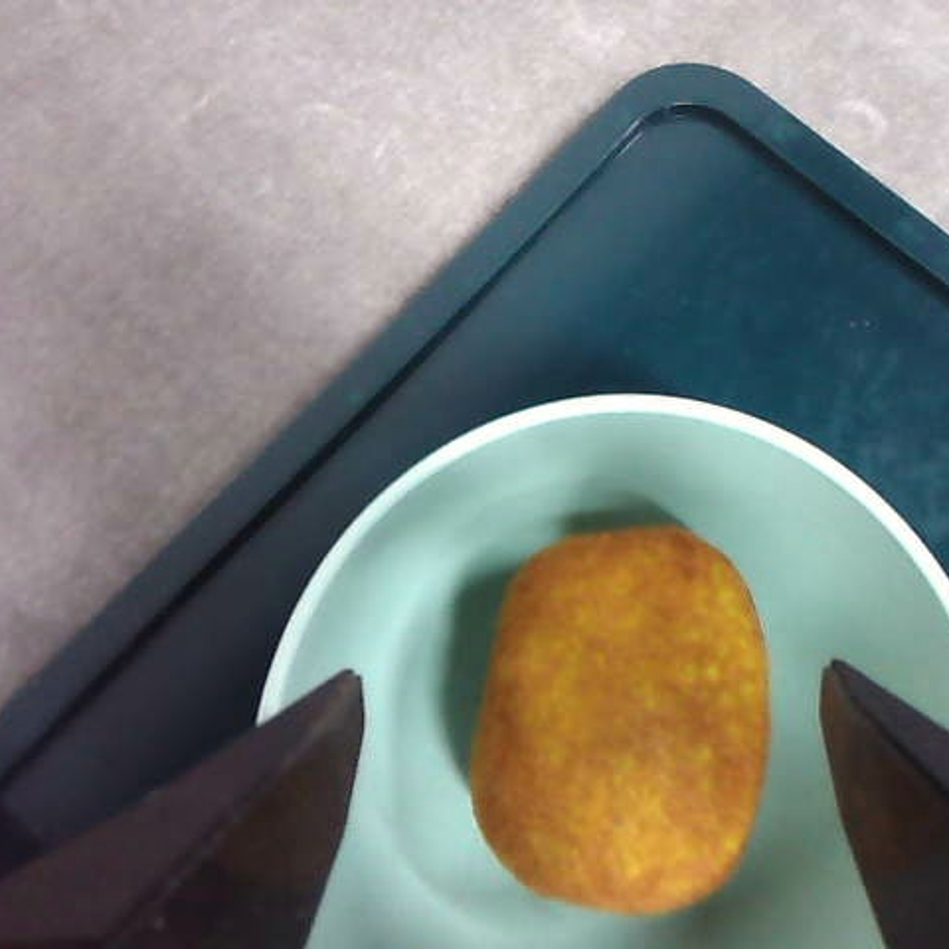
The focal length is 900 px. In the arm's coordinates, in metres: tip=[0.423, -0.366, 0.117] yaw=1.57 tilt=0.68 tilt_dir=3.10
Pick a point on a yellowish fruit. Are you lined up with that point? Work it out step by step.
Yellowish fruit: pixel (621, 718)
Where the gripper would land if lowered straight down: (597, 708)
Offset right in the picture ≈ 0.005 m
Offset up in the picture ≈ -0.002 m
Picture right, in the arm's axes = (cos(yaw), sin(yaw)) = (cos(1.57), sin(1.57)) = (0.001, 1.000)
Picture up, in the arm's axes = (-sin(yaw), cos(yaw)) = (-1.000, 0.001)
Move = offset right * picture right + offset up * picture up = 0.005 * (0.001, 1.000) + (-0.002) * (-1.000, 0.001) = (0.002, 0.005) m
Goal = tip + move = (0.423, -0.366) + (0.002, 0.005) = (0.425, -0.361) m
Distance to move = sqrt(0.002^2 + 0.005^2) = 0.005 m
Lined up (within 0.02 m)? 0.005 < 0.02, so yes
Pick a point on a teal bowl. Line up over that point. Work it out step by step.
Teal bowl: pixel (346, 596)
Where the gripper would land if lowered straight down: (597, 708)
Offset right in the picture ≈ -0.042 m
Offset up in the picture ≈ 0.019 m
Picture right, in the arm's axes = (cos(yaw), sin(yaw)) = (cos(1.57), sin(1.57)) = (0.001, 1.000)
Picture up, in the arm's axes = (-sin(yaw), cos(yaw)) = (-1.000, 0.001)
Move = offset right * picture right + offset up * picture up = -0.042 * (0.001, 1.000) + 0.019 * (-1.000, 0.001) = (-0.019, -0.042) m
Goal = tip + move = (0.423, -0.366) + (-0.019, -0.042) = (0.404, -0.408) m
Distance to move = sqrt((-0.019)^2 + (-0.042)^2) = 0.046 m
Lined up before the move (within 0.02 m)? 0.046 >= 0.02, so no
